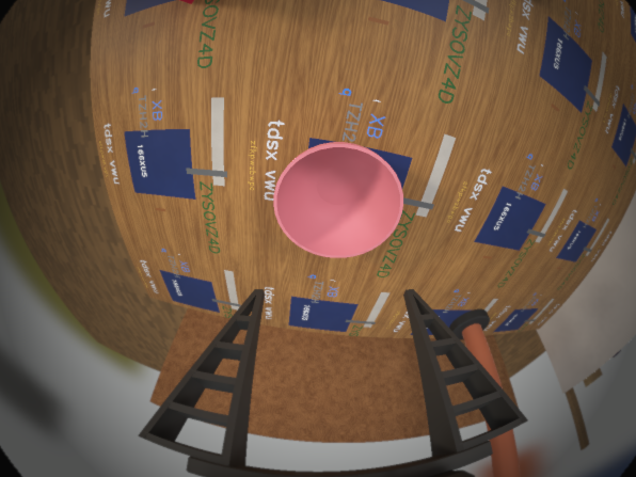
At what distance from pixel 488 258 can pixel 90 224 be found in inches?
94.27

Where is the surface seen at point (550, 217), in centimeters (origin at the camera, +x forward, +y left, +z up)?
(25.3, -37.1, 3.2)

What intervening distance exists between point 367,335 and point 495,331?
34.5cm

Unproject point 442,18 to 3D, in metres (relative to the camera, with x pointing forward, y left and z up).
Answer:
(0.136, -0.118, 0.209)

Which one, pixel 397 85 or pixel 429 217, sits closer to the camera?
pixel 397 85

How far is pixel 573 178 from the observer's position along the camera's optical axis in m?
0.207

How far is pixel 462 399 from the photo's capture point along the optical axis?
19.63 inches

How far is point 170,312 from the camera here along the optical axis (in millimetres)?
1924

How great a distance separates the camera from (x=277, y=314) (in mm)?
408

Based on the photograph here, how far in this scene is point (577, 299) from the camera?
1.145 ft

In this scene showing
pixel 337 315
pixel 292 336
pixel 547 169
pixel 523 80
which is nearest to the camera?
pixel 523 80

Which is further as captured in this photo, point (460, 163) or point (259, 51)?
point (460, 163)

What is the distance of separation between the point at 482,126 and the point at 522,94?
7.3 centimetres

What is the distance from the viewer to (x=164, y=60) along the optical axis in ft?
0.554

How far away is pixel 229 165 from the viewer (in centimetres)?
24.7

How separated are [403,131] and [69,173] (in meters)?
2.175

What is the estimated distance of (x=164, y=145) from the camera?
231mm

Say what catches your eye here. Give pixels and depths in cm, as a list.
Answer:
- bowl (338, 200): 26.3 cm
